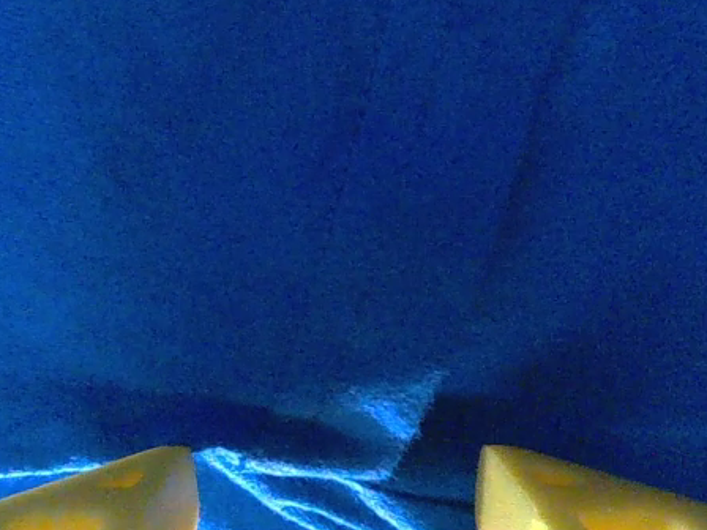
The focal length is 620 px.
How much deeper does the point at <336, 306> sit in the image than the point at <603, 115>? Roughly is fine. Answer: 2cm more distance.
Give me the depth of the point at <453, 368>. Roughly is fine. Answer: I'd estimate 9cm.
Depth reading at the point at <273, 49>? Roughly is fine. Answer: Somewhere near 8cm.
Give the depth of the point at <187, 379> relative to the camera. Roughly is fine. Answer: Maybe 11cm.
depth of the point at <699, 450>
Roughly is fine. Answer: Somewhere near 9cm.
